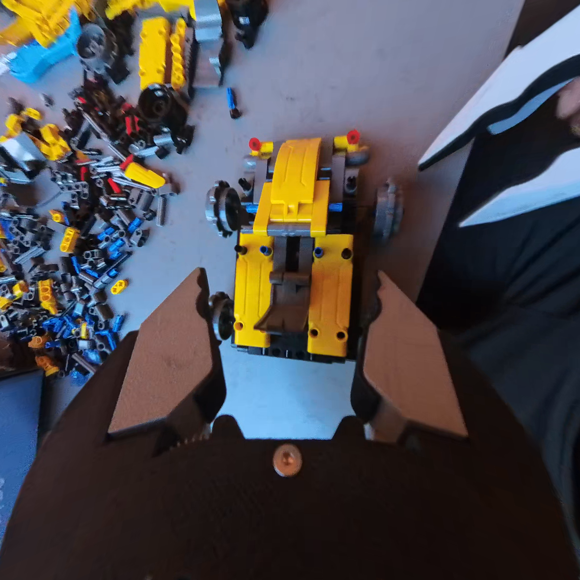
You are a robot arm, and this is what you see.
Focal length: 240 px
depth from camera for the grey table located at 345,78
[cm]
18.3 cm
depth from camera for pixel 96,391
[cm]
6.7 cm
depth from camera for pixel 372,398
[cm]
6.8 cm
